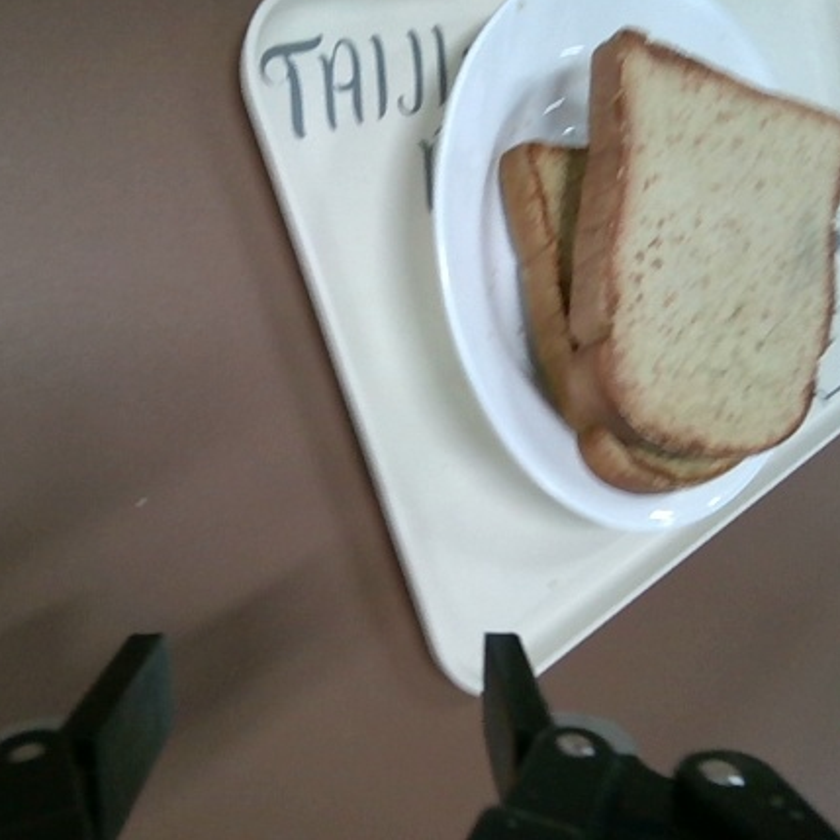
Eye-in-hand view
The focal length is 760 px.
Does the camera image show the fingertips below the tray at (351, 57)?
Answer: Yes.
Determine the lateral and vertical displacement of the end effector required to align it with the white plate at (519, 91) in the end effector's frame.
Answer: Move 6.5 cm to the right and 15.8 cm up.
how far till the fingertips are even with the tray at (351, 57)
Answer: Estimated 11.8 cm.
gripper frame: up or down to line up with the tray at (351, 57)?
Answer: For pointing at the tray at (351, 57), the required vertical shift in the gripper's frame is up.
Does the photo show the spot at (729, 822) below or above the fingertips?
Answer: The spot at (729, 822) appears below the fingertips in the photo.
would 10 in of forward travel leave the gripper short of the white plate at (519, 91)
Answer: No
